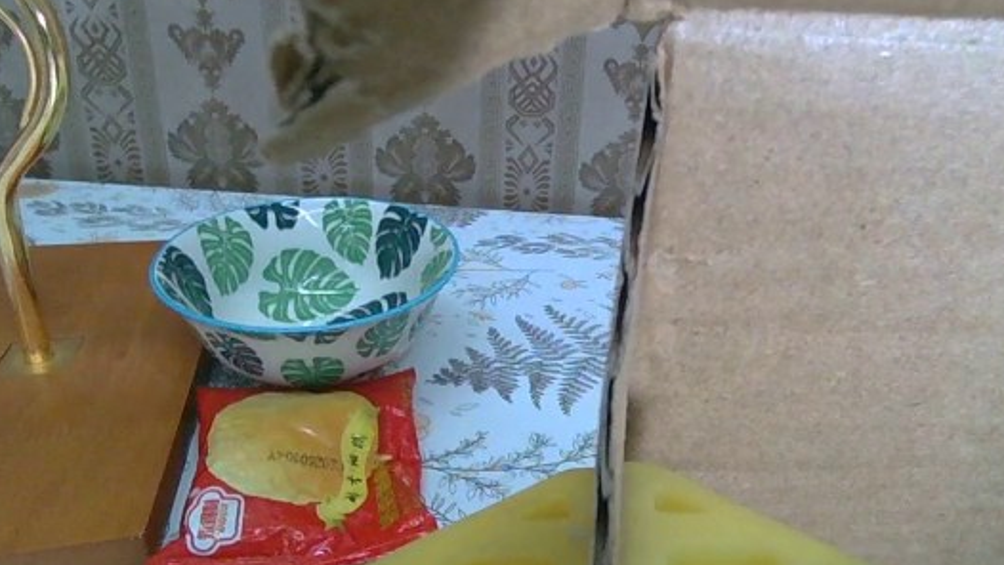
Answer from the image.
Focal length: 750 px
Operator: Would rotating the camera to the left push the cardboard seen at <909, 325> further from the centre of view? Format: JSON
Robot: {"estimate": "yes"}
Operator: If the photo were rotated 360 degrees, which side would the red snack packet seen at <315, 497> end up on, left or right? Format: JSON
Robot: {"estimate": "left"}
